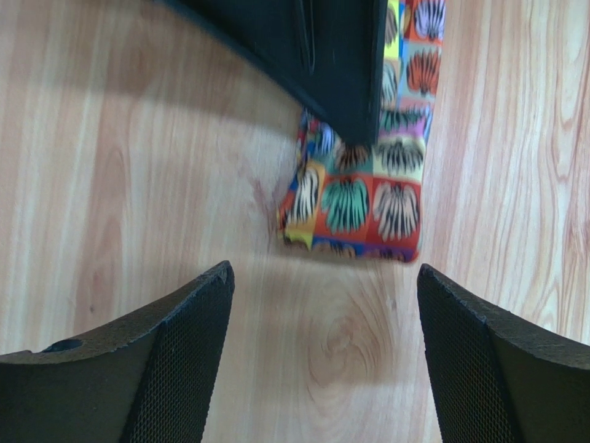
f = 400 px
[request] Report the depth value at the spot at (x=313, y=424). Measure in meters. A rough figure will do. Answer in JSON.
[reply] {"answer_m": 0.16}
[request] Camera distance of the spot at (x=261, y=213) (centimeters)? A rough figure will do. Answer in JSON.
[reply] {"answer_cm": 17}
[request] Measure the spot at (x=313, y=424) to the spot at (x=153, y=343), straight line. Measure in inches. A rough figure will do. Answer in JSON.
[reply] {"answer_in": 4}
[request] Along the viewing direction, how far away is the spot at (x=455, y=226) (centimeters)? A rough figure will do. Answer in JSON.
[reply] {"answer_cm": 17}
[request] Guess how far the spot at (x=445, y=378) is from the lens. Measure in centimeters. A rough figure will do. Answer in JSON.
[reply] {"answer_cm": 11}
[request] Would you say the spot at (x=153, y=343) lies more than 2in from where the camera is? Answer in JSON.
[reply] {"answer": true}
